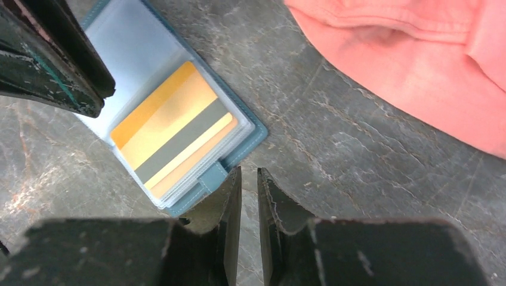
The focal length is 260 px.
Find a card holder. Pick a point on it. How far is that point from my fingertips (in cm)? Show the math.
Where the fingertips would meet: at (248, 172), depth ≈ 15.0 cm
Card holder: at (144, 53), depth ≈ 18.2 cm
Forward = object depth − fingertip depth = 18.2 − 15.0 = 3.2 cm
Right of the fingertips ≈ -7.4 cm
Down from the fingertips ≈ -8.1 cm
Straight-line distance = √(forward² + right² + down²) = √(3.2² + (-7.4)² + (-8.1)²) = 11.4 cm
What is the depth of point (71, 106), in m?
0.129
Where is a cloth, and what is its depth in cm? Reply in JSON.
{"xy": [419, 49], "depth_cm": 16.6}
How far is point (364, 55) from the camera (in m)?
0.171
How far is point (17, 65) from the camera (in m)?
0.111
